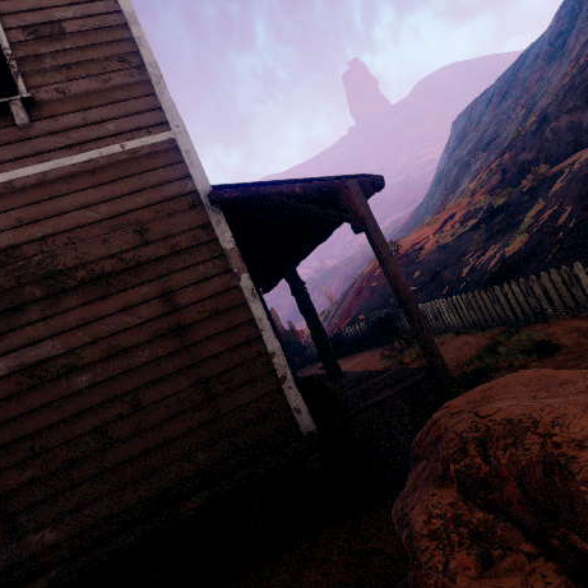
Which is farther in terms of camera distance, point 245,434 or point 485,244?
point 485,244

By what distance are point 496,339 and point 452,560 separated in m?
8.52

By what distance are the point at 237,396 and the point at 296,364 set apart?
16523 millimetres

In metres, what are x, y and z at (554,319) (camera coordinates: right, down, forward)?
(5.16, 0.50, 8.64)

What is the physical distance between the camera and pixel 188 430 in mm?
4334

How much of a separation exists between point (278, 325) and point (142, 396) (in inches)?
665

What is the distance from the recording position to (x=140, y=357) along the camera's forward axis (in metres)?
4.35

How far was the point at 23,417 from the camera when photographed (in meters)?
3.91

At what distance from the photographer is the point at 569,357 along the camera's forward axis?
22.4 feet

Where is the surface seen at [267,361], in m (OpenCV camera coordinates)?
(-0.33, 0.78, 4.75)

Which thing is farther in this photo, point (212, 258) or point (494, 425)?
point (212, 258)

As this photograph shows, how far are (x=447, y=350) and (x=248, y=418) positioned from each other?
7.62 metres

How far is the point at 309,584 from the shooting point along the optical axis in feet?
12.2

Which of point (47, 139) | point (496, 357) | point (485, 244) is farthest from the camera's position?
point (485, 244)

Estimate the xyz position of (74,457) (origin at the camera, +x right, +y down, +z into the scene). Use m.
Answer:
(-2.21, 1.64, 3.97)

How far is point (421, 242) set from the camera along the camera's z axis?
2276 cm

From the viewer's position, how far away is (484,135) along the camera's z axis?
41650mm

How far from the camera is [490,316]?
34.4 ft

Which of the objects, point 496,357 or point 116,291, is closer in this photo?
point 116,291

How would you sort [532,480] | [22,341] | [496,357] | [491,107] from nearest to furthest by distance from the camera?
1. [532,480]
2. [22,341]
3. [496,357]
4. [491,107]

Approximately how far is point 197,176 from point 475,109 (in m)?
66.5

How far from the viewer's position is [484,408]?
2.33 metres

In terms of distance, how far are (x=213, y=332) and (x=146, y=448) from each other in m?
1.40
